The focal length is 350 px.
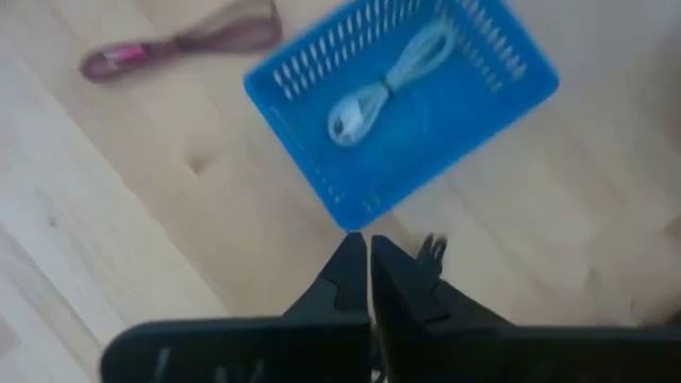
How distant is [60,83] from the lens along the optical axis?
26.3cm

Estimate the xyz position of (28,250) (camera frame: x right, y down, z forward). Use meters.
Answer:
(-0.238, 0.046, 0.262)

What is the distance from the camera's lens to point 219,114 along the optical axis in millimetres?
259

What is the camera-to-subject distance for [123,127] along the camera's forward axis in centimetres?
26.1

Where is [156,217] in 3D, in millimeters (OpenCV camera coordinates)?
(-137, 20, 259)

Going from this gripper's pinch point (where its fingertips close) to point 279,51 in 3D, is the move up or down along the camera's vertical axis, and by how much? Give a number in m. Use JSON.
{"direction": "up", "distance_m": 0.099}

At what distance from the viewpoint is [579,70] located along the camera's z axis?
0.253 metres

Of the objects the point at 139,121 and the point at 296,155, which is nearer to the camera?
the point at 296,155

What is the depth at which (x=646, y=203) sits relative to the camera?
0.823ft

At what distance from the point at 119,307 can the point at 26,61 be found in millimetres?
203

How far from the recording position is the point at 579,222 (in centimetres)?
25.2

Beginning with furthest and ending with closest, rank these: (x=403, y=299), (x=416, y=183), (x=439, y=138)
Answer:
(x=439, y=138)
(x=416, y=183)
(x=403, y=299)

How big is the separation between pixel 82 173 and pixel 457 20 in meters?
0.295

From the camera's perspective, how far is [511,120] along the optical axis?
195 millimetres

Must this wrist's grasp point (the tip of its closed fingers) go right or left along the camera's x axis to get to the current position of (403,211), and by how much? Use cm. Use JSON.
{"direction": "right", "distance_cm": 3.7}

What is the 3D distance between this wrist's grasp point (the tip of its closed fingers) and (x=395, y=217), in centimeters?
14.9

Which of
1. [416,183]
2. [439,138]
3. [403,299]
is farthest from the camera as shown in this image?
[439,138]

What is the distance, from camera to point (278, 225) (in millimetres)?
257

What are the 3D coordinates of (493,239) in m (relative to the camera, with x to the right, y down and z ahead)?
(0.114, 0.036, 0.254)

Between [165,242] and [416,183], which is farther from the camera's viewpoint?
[165,242]

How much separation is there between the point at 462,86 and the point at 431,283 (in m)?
0.214

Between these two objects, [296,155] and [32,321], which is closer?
[296,155]

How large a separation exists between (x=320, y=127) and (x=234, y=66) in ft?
0.263

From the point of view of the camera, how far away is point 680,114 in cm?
25.1

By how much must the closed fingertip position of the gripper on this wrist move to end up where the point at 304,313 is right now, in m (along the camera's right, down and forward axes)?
(-0.016, 0.002, -0.053)

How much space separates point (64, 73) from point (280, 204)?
19.5 cm

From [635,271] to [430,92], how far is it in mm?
200
